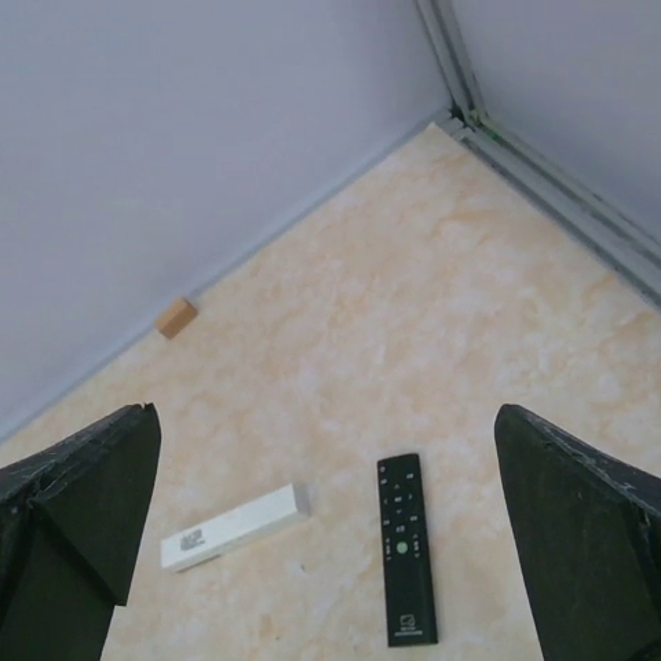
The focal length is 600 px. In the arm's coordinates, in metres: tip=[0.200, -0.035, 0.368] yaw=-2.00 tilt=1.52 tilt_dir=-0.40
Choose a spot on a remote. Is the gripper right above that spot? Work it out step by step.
Remote: pixel (412, 630)
Going straight down, the gripper lands at: (570, 643)
Error right in the picture ≈ -0.110 m
Error up in the picture ≈ 0.017 m
Picture right, in the arm's axes = (cos(yaw), sin(yaw)) = (cos(-2.00), sin(-2.00)) = (-0.416, -0.909)
Picture up, in the arm's axes = (-sin(yaw), cos(yaw)) = (0.909, -0.416)
Move = error right · picture right + error up · picture up = -0.110 · (-0.416, -0.909) + 0.017 · (0.909, -0.416) = (0.061, 0.093) m
Target = tip + move = (0.200, -0.035) + (0.061, 0.093) = (0.261, 0.058) m
Distance to move = √(0.061² + 0.093²) = 0.111 m
Lined up (within 0.02 m)? 0.111 ≥ 0.02, so no
